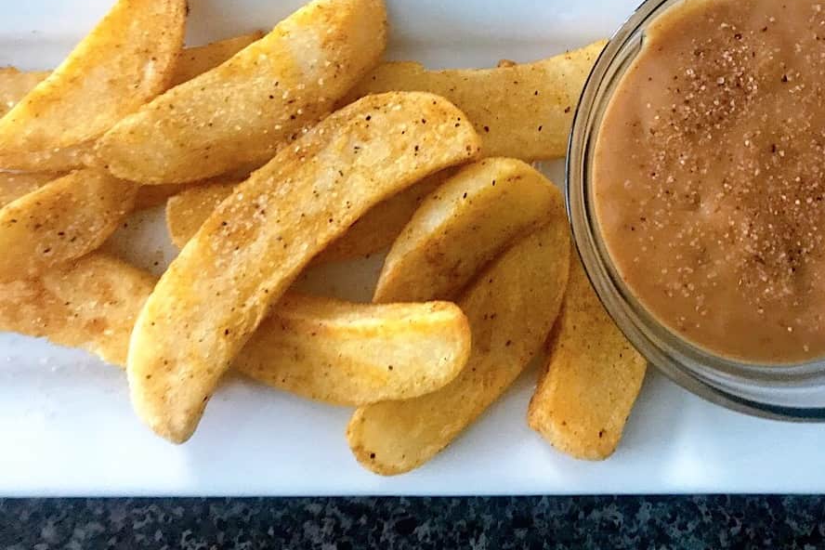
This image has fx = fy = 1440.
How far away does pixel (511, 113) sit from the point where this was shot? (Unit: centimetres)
about 29.1 centimetres
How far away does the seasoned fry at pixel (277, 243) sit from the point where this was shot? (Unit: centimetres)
about 27.4 centimetres
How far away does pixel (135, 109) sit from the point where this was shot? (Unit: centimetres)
about 28.1 centimetres
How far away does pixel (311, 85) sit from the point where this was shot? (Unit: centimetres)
about 27.9 centimetres
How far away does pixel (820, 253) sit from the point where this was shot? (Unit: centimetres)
about 26.6 centimetres
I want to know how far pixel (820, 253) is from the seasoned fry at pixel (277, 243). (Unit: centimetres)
about 10.2 centimetres
